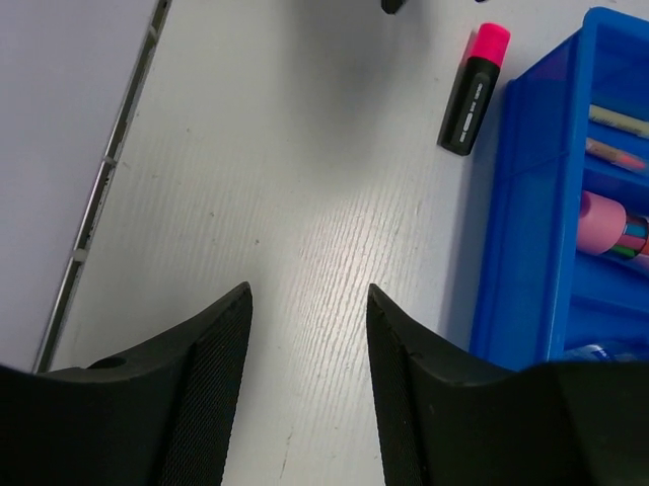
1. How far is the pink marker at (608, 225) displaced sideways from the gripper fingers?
7.9 in to the right.
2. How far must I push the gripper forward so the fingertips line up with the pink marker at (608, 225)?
4.0 in.
